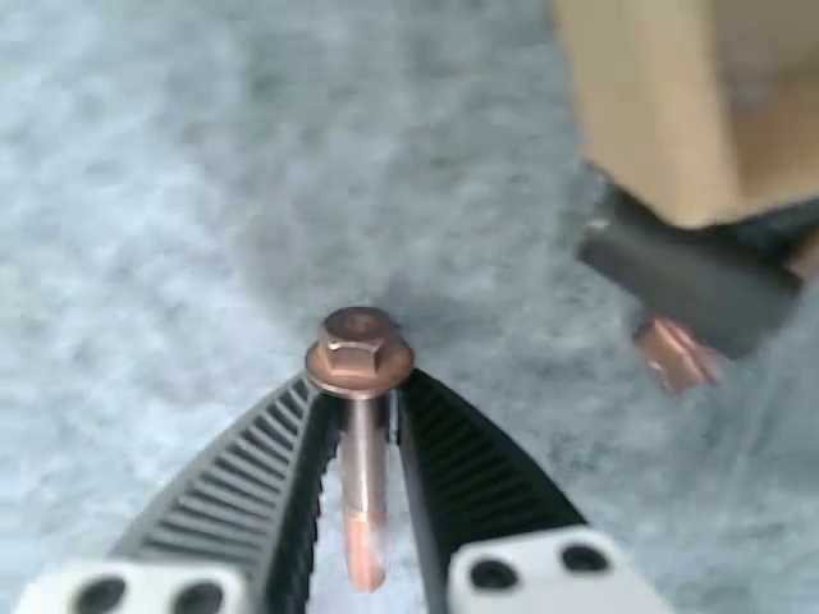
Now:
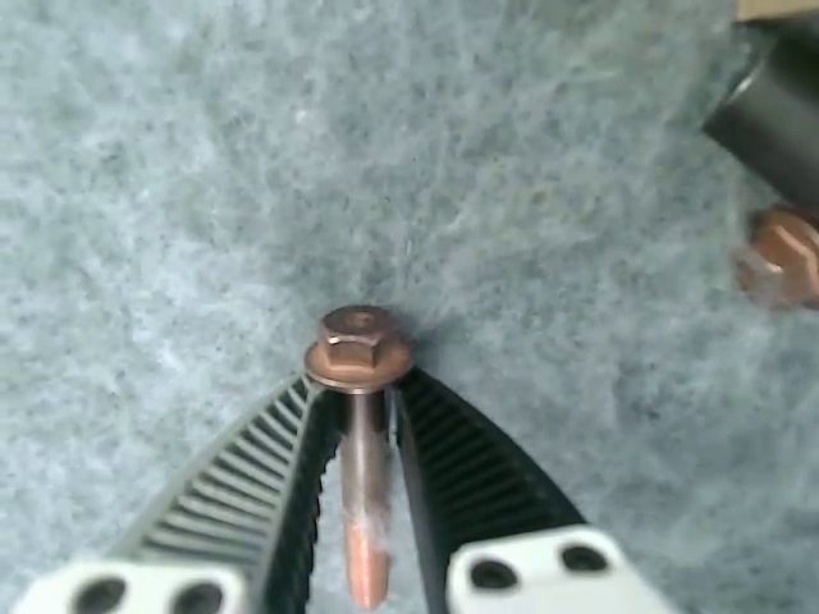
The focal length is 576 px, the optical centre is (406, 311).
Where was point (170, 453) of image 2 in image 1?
hidden
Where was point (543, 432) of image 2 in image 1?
hidden
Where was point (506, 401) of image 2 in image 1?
hidden
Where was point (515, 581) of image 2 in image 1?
on the gripper
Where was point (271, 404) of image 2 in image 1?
on the gripper
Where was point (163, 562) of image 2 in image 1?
on the gripper
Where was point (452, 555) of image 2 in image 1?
on the gripper
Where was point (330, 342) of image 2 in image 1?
moved
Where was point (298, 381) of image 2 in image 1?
on the gripper
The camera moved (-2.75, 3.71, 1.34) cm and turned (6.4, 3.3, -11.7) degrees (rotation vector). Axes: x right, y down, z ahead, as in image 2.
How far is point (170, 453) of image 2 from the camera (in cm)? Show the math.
In image 1: hidden, so can't triangulate
Estimated depth ≈ 14.3 cm
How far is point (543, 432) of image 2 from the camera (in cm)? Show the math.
In image 1: hidden, so can't triangulate
Estimated depth ≈ 13.6 cm
